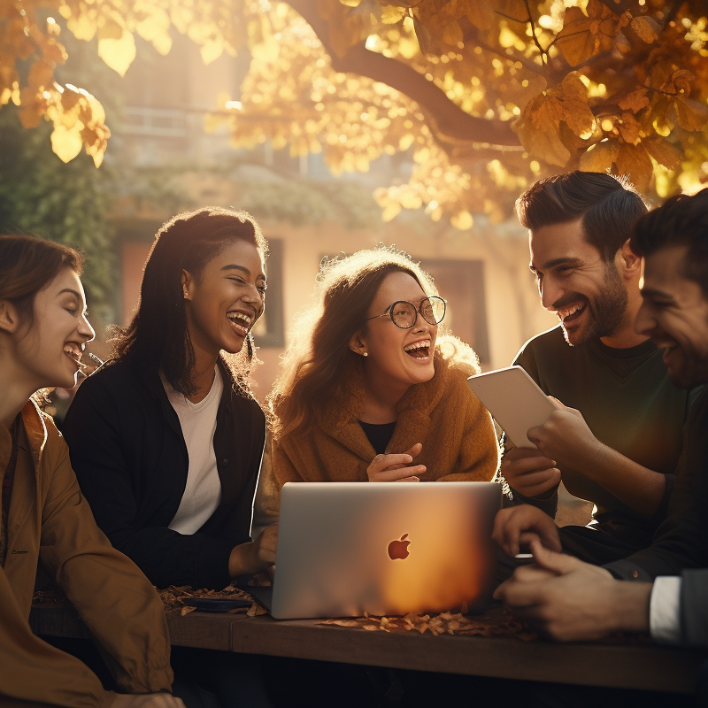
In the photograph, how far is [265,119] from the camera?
690cm

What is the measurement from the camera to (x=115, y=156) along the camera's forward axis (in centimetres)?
1267

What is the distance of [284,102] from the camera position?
700cm

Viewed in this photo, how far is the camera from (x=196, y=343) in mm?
3362

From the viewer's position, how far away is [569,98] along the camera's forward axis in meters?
3.21

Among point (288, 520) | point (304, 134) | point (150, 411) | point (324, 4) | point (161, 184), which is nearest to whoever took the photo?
point (288, 520)

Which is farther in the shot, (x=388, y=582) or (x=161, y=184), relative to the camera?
(x=161, y=184)

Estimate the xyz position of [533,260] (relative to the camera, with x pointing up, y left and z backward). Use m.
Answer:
(0.35, -0.67, -3.25)

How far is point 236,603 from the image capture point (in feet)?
7.86

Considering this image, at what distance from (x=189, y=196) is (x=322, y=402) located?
1008 centimetres

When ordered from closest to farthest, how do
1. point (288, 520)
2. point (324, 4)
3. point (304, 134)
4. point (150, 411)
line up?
point (288, 520), point (150, 411), point (324, 4), point (304, 134)

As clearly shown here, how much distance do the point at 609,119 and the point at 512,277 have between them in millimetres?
11179

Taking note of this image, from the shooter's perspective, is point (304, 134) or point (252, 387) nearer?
point (252, 387)

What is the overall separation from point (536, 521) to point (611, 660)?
489 millimetres

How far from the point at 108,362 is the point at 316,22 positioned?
207 centimetres

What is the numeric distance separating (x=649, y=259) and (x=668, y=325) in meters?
0.18

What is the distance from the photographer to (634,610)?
1791mm

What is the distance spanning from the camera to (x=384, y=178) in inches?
565

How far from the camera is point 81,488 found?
9.42 ft

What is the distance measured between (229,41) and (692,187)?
304 cm

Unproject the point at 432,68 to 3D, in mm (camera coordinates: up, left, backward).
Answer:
(1623, -445, -4895)

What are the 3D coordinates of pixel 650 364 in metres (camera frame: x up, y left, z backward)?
(-0.04, -1.03, -3.02)

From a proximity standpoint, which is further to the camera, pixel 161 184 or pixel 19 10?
pixel 161 184
